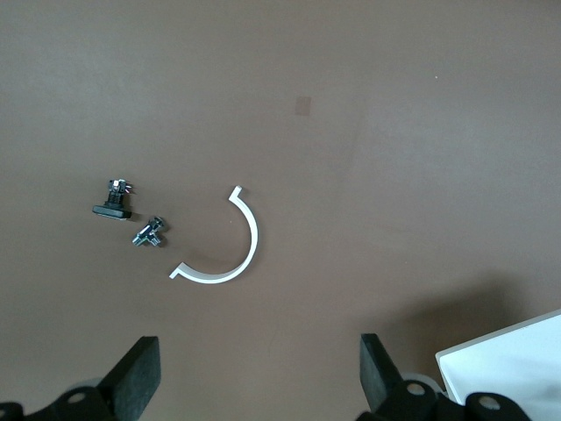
1. Of the spot at (306, 404) and the spot at (243, 41), is the latter farther from the camera? (yes/no)
No
2. Estimate the true distance between the spot at (422, 357) and the spot at (306, 404). No need to be exact. Write numbers in words.
Two hundred thirty-one millimetres
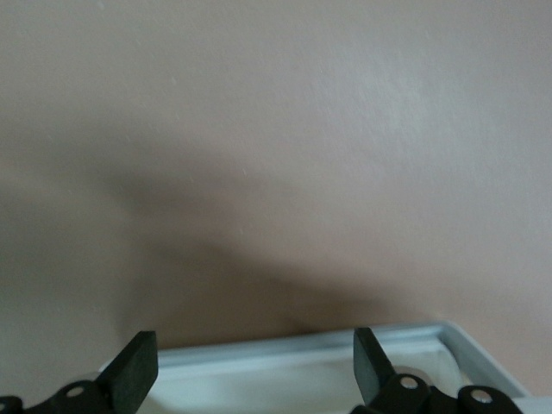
3. Of the spot at (131, 342) and the spot at (241, 234), is the latter farther from the camera? (yes/no)
Yes
4. Estimate the true distance between the spot at (131, 342) and the spot at (370, 138). No need to be exact. Write numbers in words.
One hundred ninety-nine millimetres
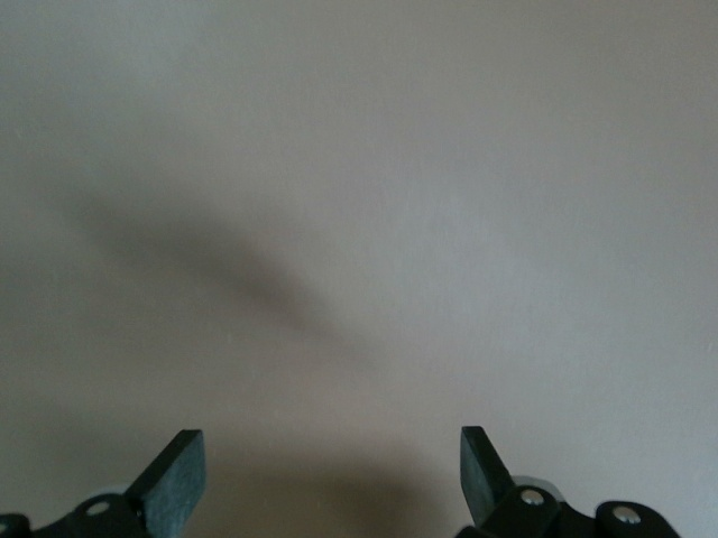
5. Of the spot at (578, 445) and the spot at (301, 127), is the latter farther from the camera? (yes/no)
No
6. Estimate the true distance between the spot at (76, 450) and the spot at (302, 330). No need to be exact. Write numbers in words.
One hundred eighty-one millimetres
